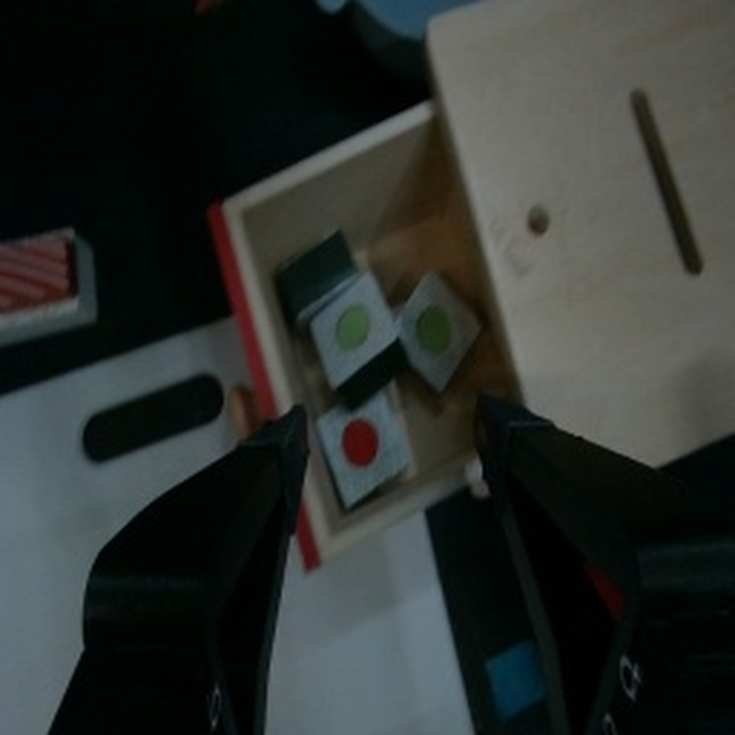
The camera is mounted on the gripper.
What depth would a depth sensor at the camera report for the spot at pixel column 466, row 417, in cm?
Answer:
25.2
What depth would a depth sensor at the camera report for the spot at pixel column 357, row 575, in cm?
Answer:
23.8
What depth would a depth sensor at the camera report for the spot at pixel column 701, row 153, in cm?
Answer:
17.0
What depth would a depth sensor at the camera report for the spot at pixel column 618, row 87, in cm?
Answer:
17.1
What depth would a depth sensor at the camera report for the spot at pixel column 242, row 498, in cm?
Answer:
9.0
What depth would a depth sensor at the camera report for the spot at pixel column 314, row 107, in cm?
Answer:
28.3
